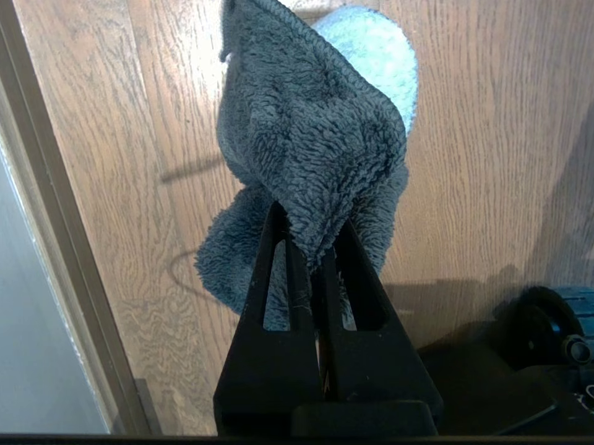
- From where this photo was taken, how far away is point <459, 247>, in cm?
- 54.7 cm
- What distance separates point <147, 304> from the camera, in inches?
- 22.2 in
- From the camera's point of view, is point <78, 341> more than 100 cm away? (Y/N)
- N
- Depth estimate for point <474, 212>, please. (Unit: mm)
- 527 mm
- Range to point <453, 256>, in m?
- 0.552 m
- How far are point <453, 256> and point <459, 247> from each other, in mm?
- 14 mm
